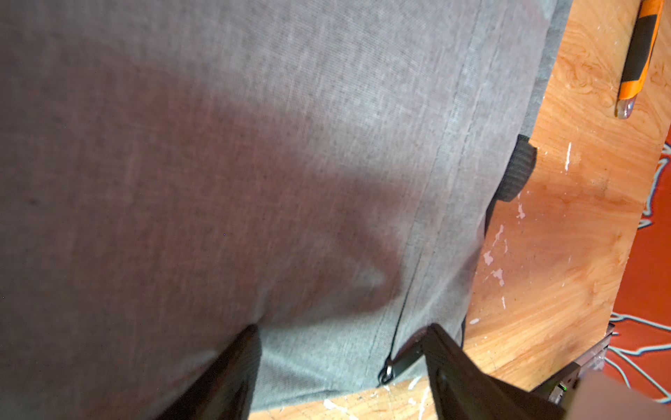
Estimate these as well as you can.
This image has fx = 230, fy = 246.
> Is the distance from the camera to the spot at pixel <464, 65> greater than the distance to the spot at pixel <189, 108>? Yes or no?
yes
> Is the distance from the camera to the spot at pixel <158, 46> greater than the distance to the spot at pixel <264, 355>? Yes or no?
no
> Is the distance from the camera to the spot at pixel <211, 235> greater than the distance to the spot at pixel <355, 245>? Yes or no?
no
> depth from camera for the spot at pixel <443, 24>
Use cm. No need to be exact. Don't use digits.
nine centimetres
> How far is the spot at pixel <158, 46> to the spot at pixel <264, 355> in cm? No need to be exact. Don't use digits.
eleven centimetres
